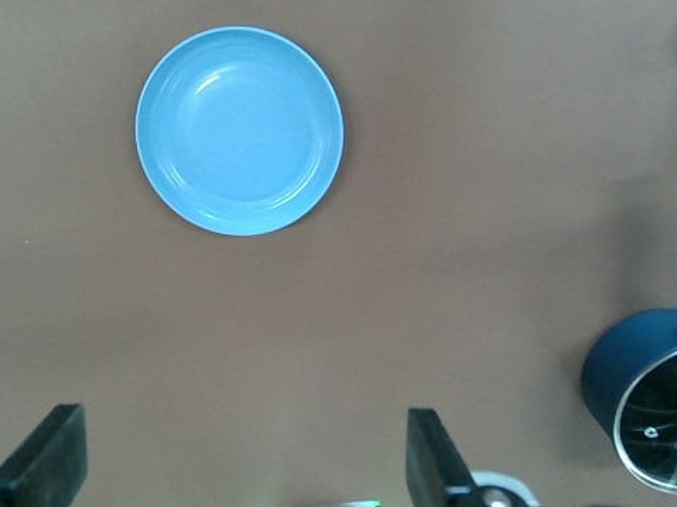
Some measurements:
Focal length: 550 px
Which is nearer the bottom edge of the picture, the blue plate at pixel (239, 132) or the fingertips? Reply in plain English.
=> The fingertips are nearer the bottom of the picture than the blue plate at pixel (239, 132).
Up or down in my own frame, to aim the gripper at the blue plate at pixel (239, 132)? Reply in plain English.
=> The gripper should go up.
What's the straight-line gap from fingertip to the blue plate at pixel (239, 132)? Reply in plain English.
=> Approximately 40.8 cm.
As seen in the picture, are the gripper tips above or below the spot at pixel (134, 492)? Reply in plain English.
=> The gripper tips appear above the spot at pixel (134, 492) in the picture.
